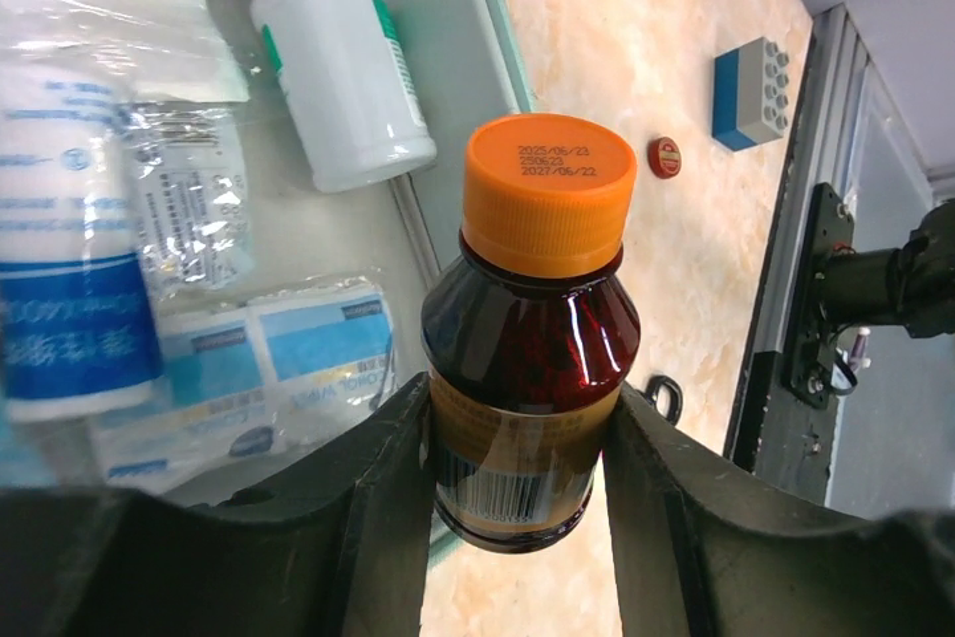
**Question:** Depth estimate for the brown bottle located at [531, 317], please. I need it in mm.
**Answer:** I'd estimate 98 millimetres.

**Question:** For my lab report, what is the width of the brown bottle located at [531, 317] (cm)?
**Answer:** Somewhere near 4.1 centimetres.

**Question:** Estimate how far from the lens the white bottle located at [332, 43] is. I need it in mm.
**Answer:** It's 180 millimetres away.

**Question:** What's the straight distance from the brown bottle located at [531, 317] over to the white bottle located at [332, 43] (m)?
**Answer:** It's about 0.135 metres.

